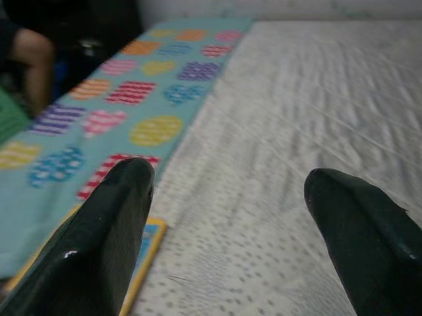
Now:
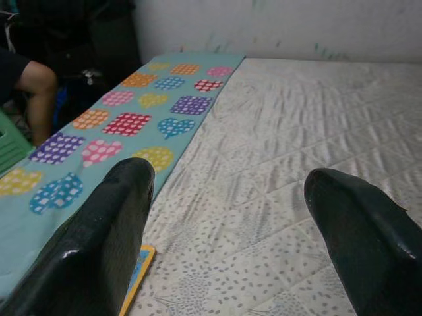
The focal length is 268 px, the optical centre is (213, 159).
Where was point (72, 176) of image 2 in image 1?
[72, 148]
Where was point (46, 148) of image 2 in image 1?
[45, 120]
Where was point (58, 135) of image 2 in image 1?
[57, 107]
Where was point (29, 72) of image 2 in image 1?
[24, 42]
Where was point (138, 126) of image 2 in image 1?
[142, 95]
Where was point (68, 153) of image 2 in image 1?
[68, 124]
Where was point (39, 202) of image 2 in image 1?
[39, 175]
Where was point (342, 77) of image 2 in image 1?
[365, 36]
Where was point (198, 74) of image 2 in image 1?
[205, 39]
